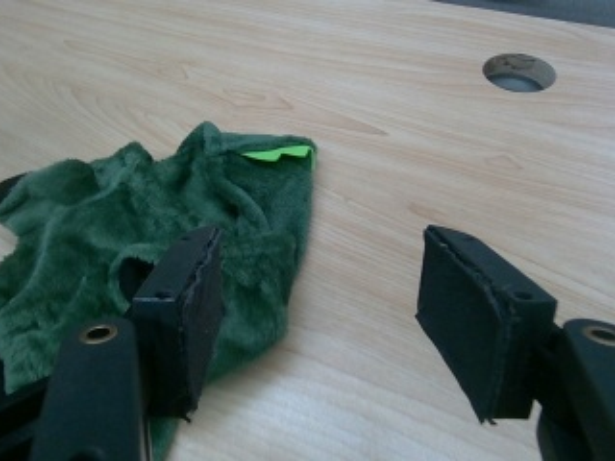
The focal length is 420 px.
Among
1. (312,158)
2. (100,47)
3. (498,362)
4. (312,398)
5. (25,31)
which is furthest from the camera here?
(25,31)

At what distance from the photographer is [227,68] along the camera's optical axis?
340 mm

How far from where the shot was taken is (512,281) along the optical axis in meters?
0.075

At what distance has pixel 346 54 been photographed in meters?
0.342

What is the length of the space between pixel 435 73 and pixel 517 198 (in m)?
0.128

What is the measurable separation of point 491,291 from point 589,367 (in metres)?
0.019

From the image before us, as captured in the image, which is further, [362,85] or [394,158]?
[362,85]

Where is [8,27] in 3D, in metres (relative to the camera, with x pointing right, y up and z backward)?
(-0.310, 0.210, -0.413)

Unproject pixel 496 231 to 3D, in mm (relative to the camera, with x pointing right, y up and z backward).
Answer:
(101, 0, -229)

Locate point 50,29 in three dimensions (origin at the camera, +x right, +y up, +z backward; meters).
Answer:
(-0.259, 0.203, -0.404)

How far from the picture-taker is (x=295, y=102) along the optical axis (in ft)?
1.010

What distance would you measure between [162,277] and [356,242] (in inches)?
6.40

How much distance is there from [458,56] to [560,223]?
167mm

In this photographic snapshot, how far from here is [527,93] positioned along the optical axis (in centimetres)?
29.9

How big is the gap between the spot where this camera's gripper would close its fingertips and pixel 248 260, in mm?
88

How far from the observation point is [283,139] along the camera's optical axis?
0.841 feet

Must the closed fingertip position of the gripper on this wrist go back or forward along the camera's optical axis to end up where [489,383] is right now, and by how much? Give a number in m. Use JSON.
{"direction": "back", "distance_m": 0.038}

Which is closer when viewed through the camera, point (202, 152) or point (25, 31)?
point (202, 152)

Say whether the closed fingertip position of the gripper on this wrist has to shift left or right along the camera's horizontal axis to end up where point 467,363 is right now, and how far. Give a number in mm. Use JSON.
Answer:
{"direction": "right", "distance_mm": 28}

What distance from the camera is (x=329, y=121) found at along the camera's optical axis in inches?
11.48

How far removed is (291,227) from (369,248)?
0.044 meters

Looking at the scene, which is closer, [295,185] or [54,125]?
[295,185]

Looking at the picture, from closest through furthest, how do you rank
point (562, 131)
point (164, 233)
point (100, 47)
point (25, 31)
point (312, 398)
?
1. point (312, 398)
2. point (164, 233)
3. point (562, 131)
4. point (100, 47)
5. point (25, 31)

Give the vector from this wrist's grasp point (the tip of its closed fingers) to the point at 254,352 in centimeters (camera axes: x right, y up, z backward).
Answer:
(-2.5, -4.5, -6.4)

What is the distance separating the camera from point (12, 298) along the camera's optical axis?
19.3 cm

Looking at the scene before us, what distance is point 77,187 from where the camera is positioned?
0.750ft

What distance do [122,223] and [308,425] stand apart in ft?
0.464
